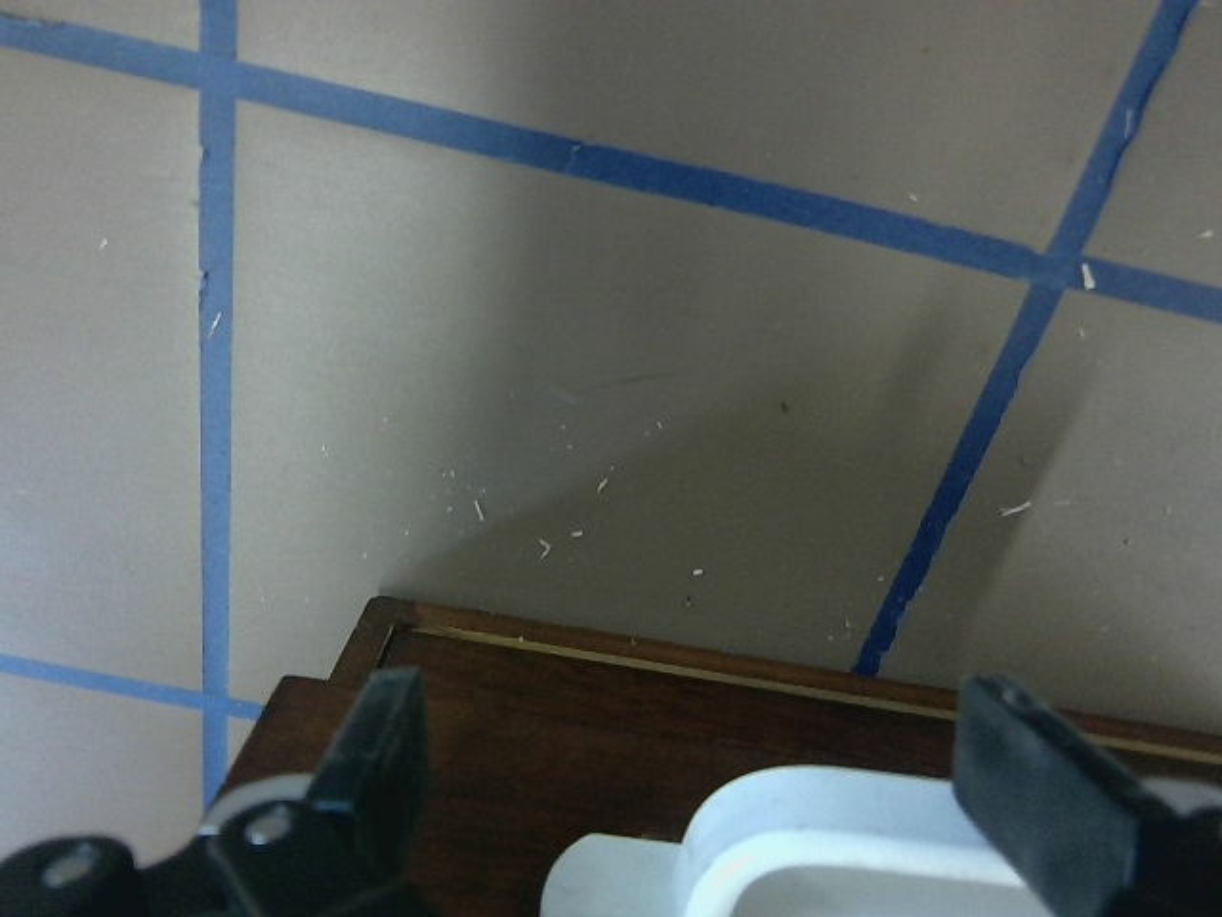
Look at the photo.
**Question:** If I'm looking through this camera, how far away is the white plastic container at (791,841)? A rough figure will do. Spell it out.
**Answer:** one hundred seventy-seven millimetres

